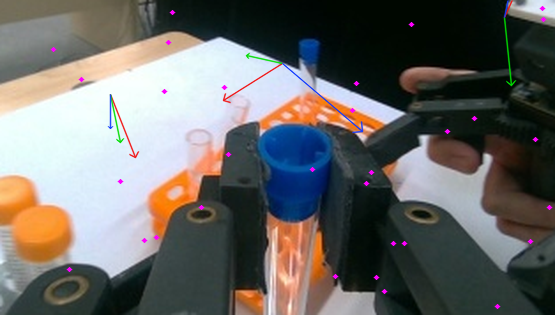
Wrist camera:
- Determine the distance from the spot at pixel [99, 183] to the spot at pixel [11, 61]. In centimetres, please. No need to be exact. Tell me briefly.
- Straight line: 186 cm.
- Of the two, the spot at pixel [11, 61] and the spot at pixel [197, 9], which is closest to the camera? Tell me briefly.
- Closer: the spot at pixel [197, 9]
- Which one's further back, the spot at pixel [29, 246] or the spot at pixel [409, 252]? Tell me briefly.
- The spot at pixel [29, 246].
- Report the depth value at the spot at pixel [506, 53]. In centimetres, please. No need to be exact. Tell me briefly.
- 93 cm or so.
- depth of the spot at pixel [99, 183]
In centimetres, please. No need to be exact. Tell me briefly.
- Estimated at 34 cm.
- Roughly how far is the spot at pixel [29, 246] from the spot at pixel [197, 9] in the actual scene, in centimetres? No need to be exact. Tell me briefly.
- Looks like 144 cm.
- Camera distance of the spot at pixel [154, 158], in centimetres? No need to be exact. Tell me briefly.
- 38 cm or so.
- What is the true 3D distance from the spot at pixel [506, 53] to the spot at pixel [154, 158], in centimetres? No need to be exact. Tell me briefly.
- Just about 89 cm.
